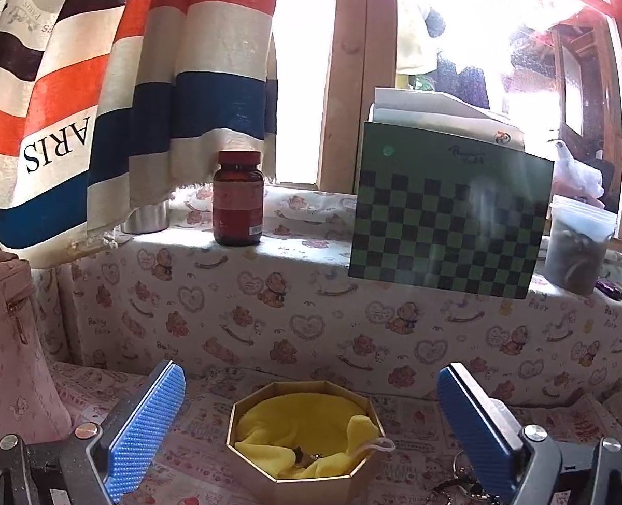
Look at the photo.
Which has the lower depth value, the spot at 387,103 or the octagonal box at pixel 305,450? Answer: octagonal box at pixel 305,450
Which has the lower depth value, the spot at 367,16 or the spot at 295,487? Answer: spot at 295,487
Which has the lower depth value, the spot at 218,227 or the spot at 195,491? Answer: spot at 195,491
Which has the lower depth value, the spot at 174,343 or the spot at 389,410? Answer: spot at 389,410
From the spot at 295,487, how far is the octagonal box at pixel 305,450 in centimetres? Answer: 6.5
Based on this photo, what's the distance between the spot at 389,410 and the spot at 174,343 in centimetres? Answer: 26.5
